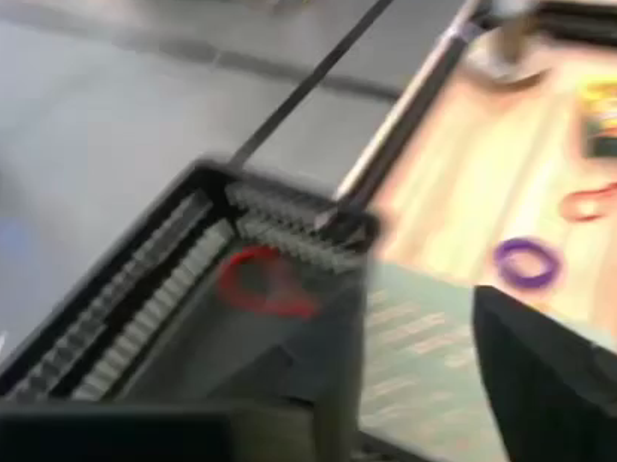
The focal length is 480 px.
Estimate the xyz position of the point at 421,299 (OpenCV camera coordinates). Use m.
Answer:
(0.097, 0.059, 0.403)

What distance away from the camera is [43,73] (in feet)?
8.706

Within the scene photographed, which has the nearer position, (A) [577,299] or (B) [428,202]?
(A) [577,299]

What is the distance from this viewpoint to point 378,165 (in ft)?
1.618

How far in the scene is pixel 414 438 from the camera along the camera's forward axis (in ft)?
1.108

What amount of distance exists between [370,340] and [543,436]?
332mm

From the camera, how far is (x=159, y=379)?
246mm

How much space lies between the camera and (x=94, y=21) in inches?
114.72

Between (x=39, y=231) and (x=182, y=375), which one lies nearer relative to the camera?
(x=182, y=375)

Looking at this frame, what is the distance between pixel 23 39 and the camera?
2.969 m

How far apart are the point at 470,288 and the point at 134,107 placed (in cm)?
215.2

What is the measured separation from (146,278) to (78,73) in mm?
2677

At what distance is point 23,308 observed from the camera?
1.668m

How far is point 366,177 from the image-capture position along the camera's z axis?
0.487 m

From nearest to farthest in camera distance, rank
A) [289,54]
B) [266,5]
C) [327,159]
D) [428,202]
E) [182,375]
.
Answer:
[182,375]
[428,202]
[327,159]
[289,54]
[266,5]

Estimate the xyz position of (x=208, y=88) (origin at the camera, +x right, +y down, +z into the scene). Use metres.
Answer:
(-0.434, -0.636, 2.218)

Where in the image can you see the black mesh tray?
(121, 312)

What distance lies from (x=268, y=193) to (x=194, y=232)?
45 millimetres
